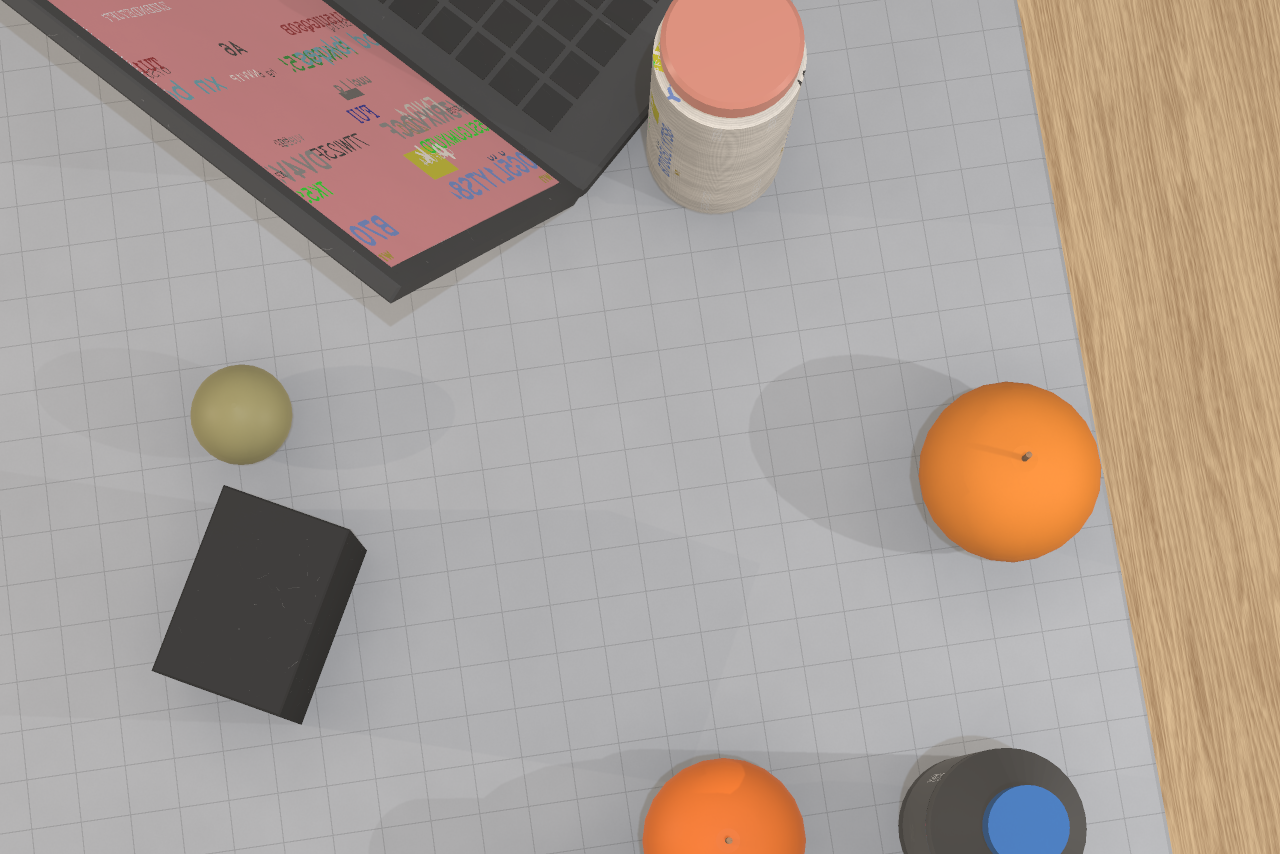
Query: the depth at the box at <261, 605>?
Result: 92.9 centimeters
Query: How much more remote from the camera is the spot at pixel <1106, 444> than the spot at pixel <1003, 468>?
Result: 87.5 centimeters
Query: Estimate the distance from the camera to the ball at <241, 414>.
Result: 97.2 centimeters
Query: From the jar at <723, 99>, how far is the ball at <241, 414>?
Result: 24.6 centimeters
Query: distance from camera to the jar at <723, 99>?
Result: 88.7 centimeters
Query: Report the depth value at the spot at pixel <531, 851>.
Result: 98.5 centimeters
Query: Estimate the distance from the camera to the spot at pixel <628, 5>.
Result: 103.7 centimeters
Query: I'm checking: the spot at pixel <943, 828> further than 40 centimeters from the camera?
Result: yes
